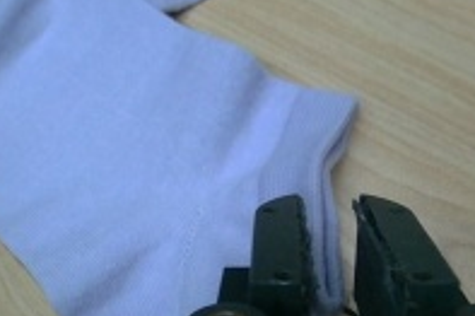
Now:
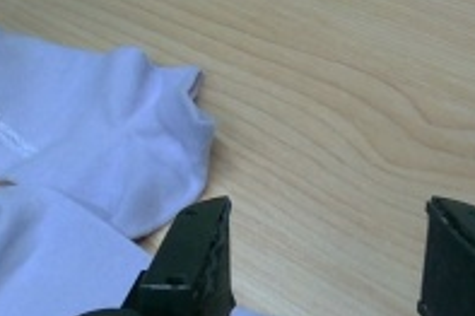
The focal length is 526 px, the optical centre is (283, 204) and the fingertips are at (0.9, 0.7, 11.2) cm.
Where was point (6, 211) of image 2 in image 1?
out of view
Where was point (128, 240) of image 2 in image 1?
[157, 10]
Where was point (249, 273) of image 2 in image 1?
[293, 50]
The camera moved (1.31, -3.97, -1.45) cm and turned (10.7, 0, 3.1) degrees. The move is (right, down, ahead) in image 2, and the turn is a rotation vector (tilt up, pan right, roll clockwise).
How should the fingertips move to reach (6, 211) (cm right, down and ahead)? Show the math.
Same point in image 1: out of view, so can't triangulate
Depth ≈ 19.8 cm
Right of the camera = (x - centre x) × depth / focal length = (6 - 283) × 19.8 / 526 = -10.4 cm
Down from the camera = (y - centre y) × depth / focal length = (211 - 204) × 19.8 / 526 = 0.3 cm
Offset = (right, down, depth) - fingertips = (-10.4, 0.3, 19.8) - (0.9, 0.7, 11.2) = (-11.3, -0.4, 8.6) cm
Between the fingers? no
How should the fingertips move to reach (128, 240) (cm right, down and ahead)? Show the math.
Same point in image 1: (157, 10)
Lens distortion: small
Corrected for the turn = (157, 10) rotated by (-10.7, 0, -3.1) degrees = (156, 122)
Parallax in y = 122 - 240 = -118 px
Pixels from centre = 122 - 204 = -82 px
Depth = (focal length × move down - pixels from centre × move ahead) / parallax = (526 × (-3.97) - (-82) × (-1.45)) / (-118) = (-2088.22 - 118.9) / (-118) = -2207.12 / (-118) = 18.7 cm
Right of the camera = (x - centre x) × depth / focal length = (128 - 283) × 18.7 / 526 = -5.5 cm
Down from the camera = (y - centre y) × depth / focal length = (240 - 204) × 18.7 / 526 = 1.3 cm
Offset = (right, down, depth) - fingertips = (-5.5, 1.3, 18.7) - (0.9, 0.7, 11.2) = (-6.4, 0.6, 7.5) cm
Between the fingers? no
